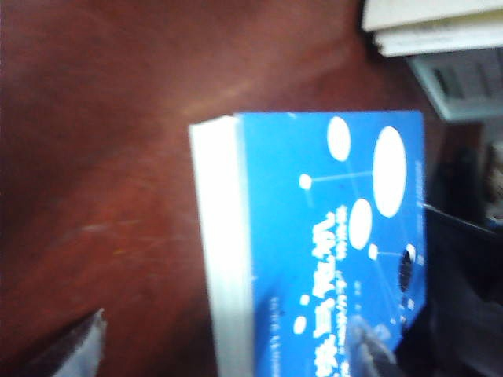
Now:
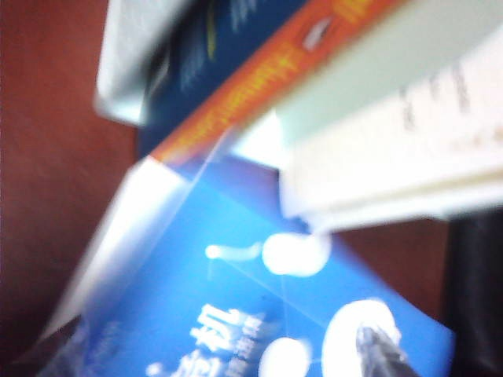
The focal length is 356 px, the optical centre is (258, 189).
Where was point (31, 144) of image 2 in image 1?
out of view
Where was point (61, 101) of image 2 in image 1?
out of view
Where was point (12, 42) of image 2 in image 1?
out of view
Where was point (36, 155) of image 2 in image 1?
out of view
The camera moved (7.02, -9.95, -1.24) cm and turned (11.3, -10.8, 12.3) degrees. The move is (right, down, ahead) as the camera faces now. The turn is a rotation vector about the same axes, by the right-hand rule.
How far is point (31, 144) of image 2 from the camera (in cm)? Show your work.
In image 1: out of view, so can't triangulate
Estimated depth: about 16.0 cm
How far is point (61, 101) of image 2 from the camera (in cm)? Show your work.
In image 1: out of view, so can't triangulate
Estimated depth: about 17.4 cm
